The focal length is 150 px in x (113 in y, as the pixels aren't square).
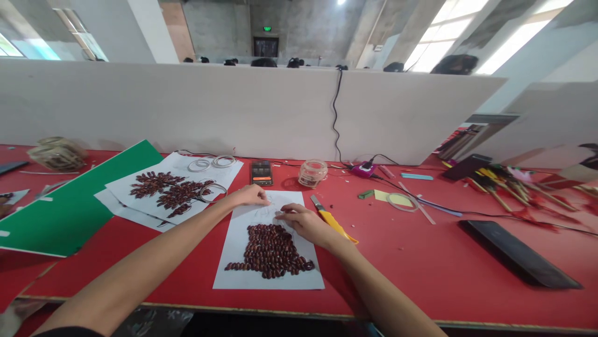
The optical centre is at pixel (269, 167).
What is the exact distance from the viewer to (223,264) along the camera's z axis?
1.015ft

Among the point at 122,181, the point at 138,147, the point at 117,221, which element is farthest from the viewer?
the point at 138,147

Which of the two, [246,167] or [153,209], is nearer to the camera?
[153,209]

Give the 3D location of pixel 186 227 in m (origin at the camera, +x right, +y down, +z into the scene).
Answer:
(-0.143, 0.137, 0.253)

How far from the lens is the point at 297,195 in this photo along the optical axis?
0.48 meters

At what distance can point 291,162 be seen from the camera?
24.87 inches

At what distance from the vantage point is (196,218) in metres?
0.27

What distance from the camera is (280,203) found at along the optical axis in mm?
450

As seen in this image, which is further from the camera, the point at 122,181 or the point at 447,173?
the point at 447,173

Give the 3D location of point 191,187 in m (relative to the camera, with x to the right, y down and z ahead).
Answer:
(-0.260, 0.090, 0.488)

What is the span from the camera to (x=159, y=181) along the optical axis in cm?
51.0

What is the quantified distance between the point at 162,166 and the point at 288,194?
494mm

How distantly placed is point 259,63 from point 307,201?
0.99 m

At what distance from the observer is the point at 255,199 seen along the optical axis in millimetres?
388

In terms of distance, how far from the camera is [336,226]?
37.1 cm

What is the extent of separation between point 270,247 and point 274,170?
0.33m

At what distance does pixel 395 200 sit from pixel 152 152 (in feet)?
2.87

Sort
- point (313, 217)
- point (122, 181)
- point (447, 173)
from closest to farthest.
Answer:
point (313, 217)
point (122, 181)
point (447, 173)

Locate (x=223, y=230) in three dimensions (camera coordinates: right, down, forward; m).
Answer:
(-0.116, 0.212, 0.370)

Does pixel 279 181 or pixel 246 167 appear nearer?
pixel 279 181

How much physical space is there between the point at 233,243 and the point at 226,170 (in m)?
0.33

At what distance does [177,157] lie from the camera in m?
0.63

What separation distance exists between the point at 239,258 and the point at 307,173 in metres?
0.33
